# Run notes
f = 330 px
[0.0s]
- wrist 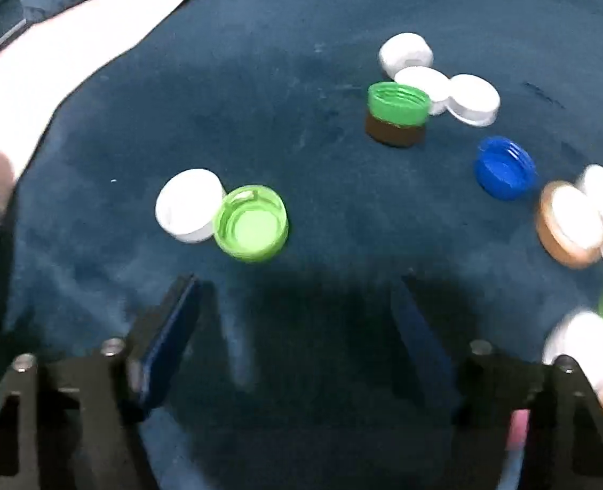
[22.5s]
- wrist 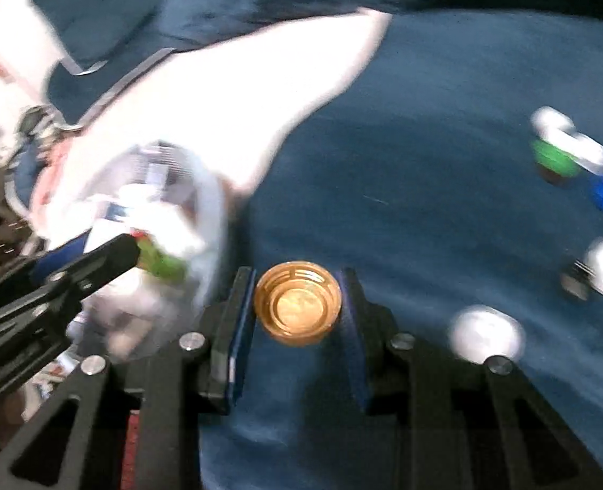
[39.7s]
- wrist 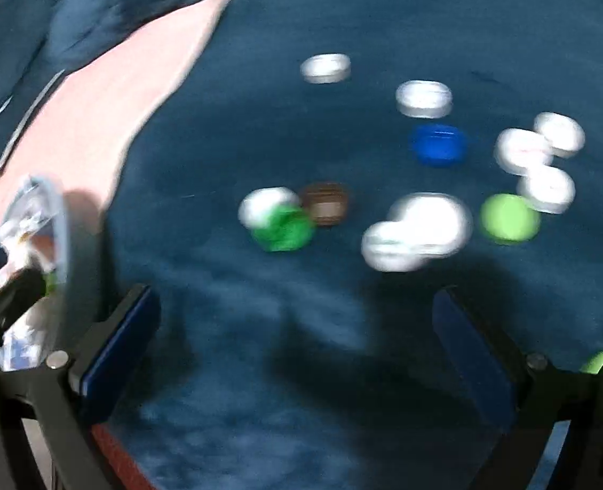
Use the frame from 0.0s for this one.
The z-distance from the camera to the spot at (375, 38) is 16.8 cm.
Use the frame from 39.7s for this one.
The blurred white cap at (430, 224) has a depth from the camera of 16.5 cm.
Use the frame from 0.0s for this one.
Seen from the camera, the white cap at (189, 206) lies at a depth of 12.8 cm.
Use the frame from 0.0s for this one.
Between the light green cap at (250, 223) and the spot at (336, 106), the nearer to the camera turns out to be the light green cap at (250, 223).
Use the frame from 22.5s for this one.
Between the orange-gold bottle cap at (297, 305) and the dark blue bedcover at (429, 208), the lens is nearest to the orange-gold bottle cap.
